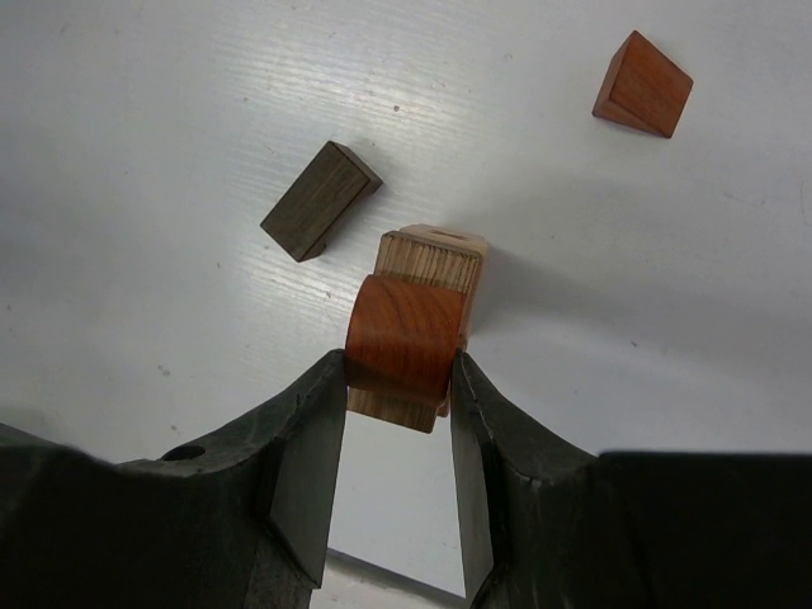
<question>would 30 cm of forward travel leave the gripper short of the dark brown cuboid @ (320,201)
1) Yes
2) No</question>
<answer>2</answer>
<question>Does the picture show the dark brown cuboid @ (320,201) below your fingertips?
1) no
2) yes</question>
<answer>1</answer>
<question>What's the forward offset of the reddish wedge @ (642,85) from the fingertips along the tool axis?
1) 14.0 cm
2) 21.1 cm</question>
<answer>1</answer>
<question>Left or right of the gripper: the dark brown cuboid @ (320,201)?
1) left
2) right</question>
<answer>1</answer>
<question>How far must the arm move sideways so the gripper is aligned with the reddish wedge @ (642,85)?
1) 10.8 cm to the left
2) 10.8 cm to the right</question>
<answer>2</answer>
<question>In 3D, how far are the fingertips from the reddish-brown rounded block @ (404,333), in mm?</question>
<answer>12 mm</answer>
